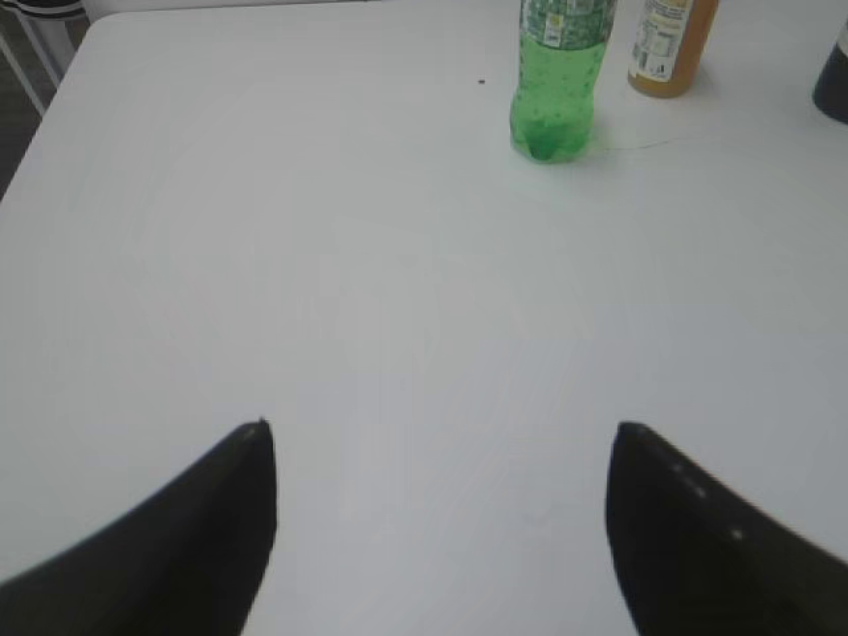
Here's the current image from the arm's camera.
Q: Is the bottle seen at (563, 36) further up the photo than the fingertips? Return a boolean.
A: true
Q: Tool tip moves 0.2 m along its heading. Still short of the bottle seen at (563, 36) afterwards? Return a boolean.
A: true
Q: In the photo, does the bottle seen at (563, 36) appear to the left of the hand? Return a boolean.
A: false
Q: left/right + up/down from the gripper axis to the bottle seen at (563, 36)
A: 0.083 m right; 0.084 m up
